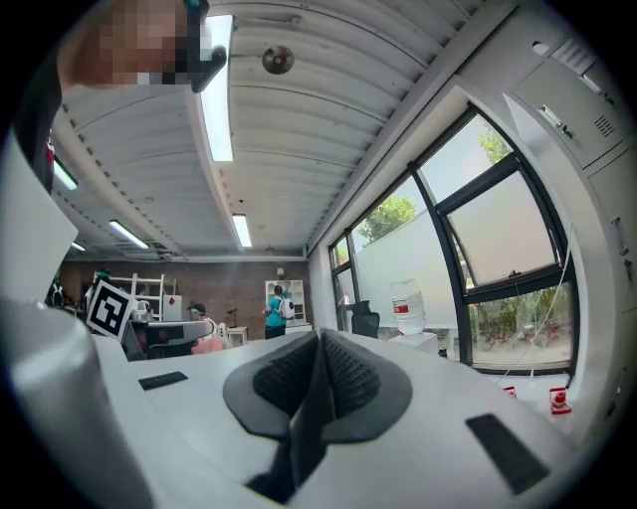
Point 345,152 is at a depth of 70.3 inches.
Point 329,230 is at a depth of 131.8 inches.
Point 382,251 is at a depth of 88.9 inches.
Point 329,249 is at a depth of 162.8 inches.
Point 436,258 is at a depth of 56.3 inches.
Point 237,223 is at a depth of 94.9 inches.
